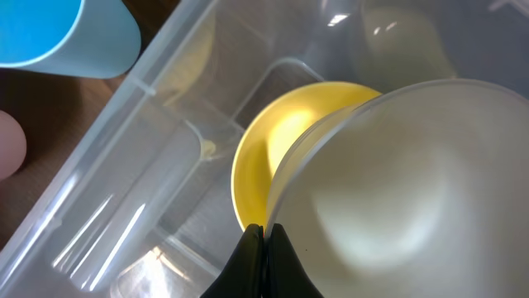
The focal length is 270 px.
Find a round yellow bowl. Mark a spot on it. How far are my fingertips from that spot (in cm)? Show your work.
Where the fingertips would meet: at (261, 246), depth ≈ 9.5 cm
Round yellow bowl: at (311, 102), depth ≈ 17.7 cm
Forward = object depth - fingertip depth = 17.7 - 9.5 = 8.2 cm
Right of the fingertips ≈ 3.2 cm
Down from the fingertips ≈ -6.5 cm
Straight-line distance = √(forward² + right² + down²) = √(8.2² + 3.2² + (-6.5)²) = 10.9 cm
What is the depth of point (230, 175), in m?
0.216
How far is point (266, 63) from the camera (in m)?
0.214
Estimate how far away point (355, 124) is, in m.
0.112
